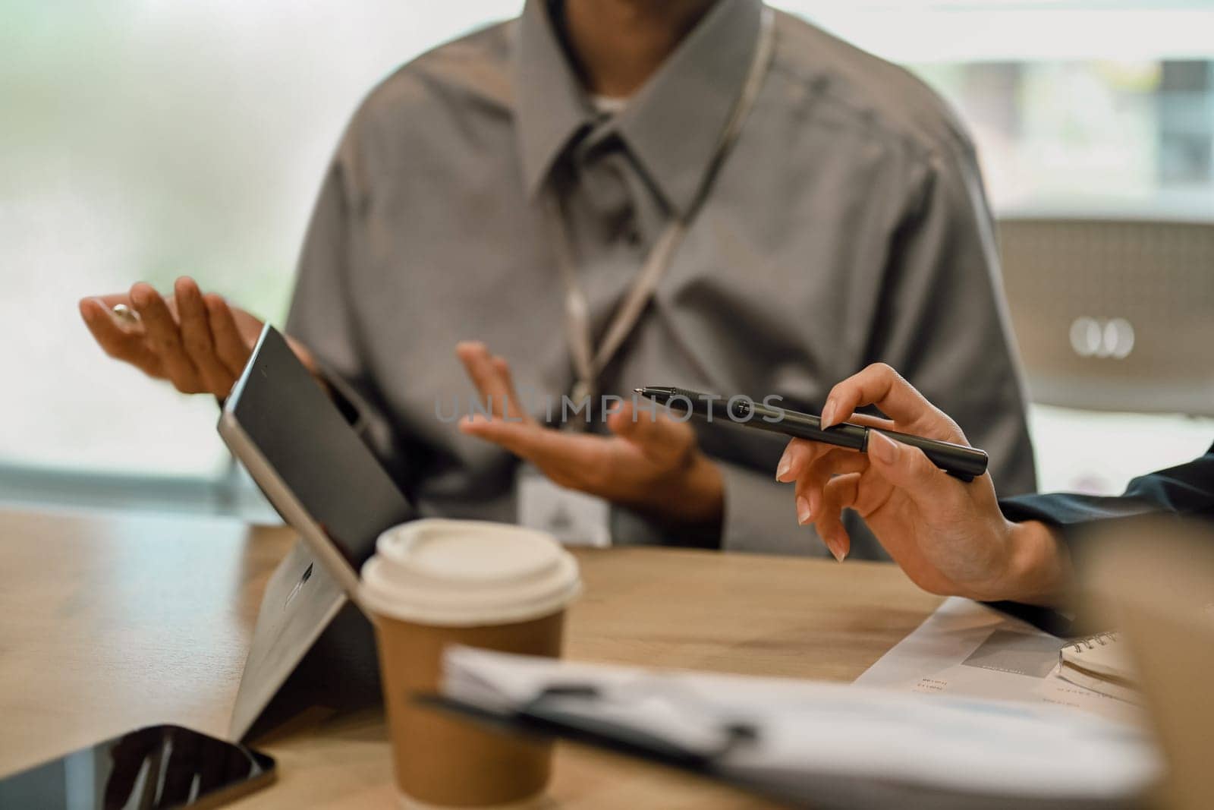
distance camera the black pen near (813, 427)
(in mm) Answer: Approx. 755 mm.
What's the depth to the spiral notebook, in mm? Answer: Approx. 746 mm.
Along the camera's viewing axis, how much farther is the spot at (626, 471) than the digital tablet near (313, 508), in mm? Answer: Approx. 394 mm.
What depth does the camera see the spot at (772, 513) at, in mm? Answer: Approx. 1110 mm.
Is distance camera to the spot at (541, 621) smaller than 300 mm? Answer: No.
